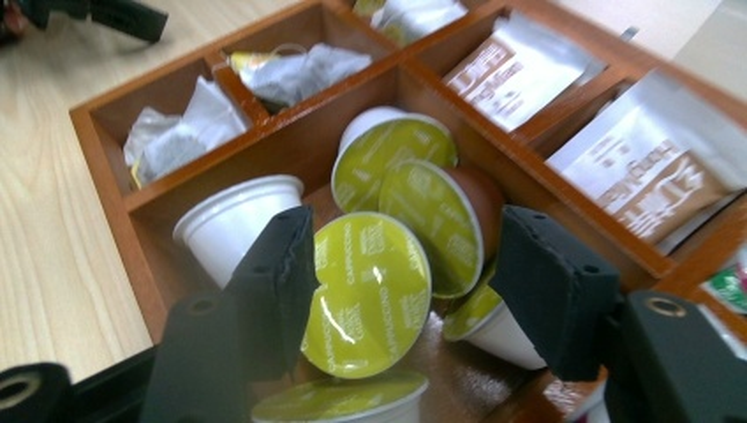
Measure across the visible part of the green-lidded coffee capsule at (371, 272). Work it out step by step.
Real size ≈ 5.3 cm
Edges: (358, 378), (379, 214)
Size in pixels = √((379 - 358)² + (378 - 214)²) = 165 px
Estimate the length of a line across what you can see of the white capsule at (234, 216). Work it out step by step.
Real size ≈ 4.2 cm
Edges: (195, 259), (273, 175)
Size in pixels = √((273 - 195)² + (259 - 175)²) = 115 px
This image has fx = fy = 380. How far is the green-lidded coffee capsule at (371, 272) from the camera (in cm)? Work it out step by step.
Distance = focal length × real size / size in pixels = 380 × 5.3 / 165 = 12.2 cm
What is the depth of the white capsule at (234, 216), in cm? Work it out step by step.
Distance = focal length × real size / size in pixels = 380 × 4.2 / 115 = 13.9 cm
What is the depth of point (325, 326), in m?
0.123
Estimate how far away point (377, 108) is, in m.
0.175
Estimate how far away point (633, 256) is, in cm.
11.1
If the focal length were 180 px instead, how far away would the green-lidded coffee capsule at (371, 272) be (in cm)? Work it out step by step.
Distance = focal length × real size / size in pixels = 180 × 5.3 / 165 = 5.8 cm
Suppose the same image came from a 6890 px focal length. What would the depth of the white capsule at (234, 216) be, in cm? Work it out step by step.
Distance = focal length × real size / size in pixels = 6890 × 4.2 / 115 = 251.6 cm
